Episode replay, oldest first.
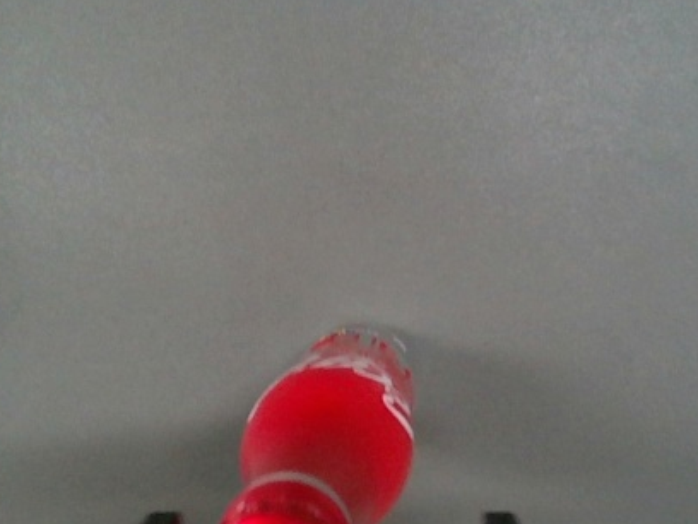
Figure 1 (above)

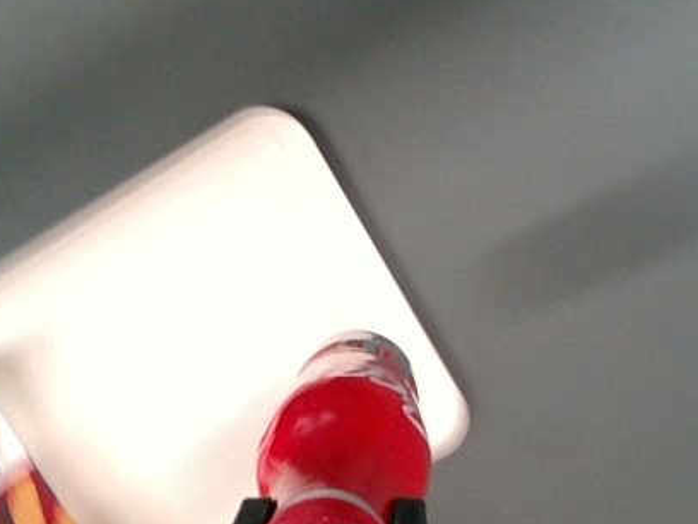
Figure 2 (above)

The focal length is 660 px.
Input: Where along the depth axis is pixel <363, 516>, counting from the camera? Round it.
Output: Maybe 0.12 m.
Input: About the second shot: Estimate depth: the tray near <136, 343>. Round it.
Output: About 0.45 m.
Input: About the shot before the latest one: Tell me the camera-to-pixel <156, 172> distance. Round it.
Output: Roughly 0.30 m.
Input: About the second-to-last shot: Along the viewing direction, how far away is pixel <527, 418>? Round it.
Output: Roughly 0.29 m from the viewpoint.
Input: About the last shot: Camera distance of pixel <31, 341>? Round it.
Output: I'd estimate 0.46 m.
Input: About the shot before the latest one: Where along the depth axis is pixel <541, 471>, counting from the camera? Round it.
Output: It's roughly 0.29 m from the lens.
